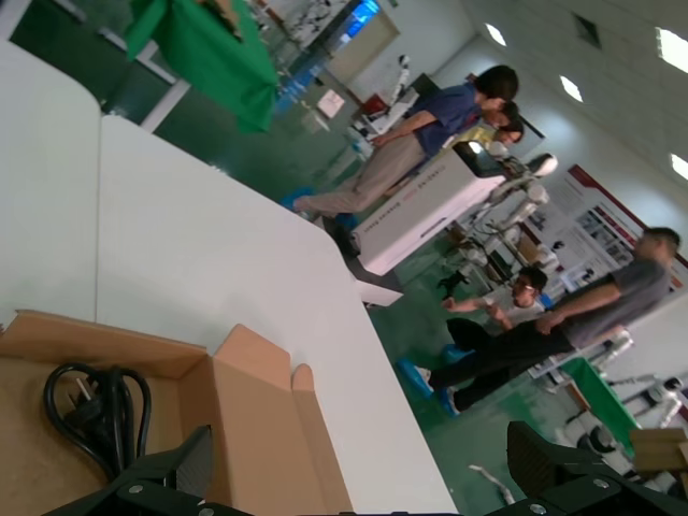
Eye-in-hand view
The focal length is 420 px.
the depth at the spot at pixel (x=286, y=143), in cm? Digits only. 345.4
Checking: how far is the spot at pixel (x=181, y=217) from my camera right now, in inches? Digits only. 24.5
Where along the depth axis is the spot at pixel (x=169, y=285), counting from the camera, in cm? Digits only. 52.0
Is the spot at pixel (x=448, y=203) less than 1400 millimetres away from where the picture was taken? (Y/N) N
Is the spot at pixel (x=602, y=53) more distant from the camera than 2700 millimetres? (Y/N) Y
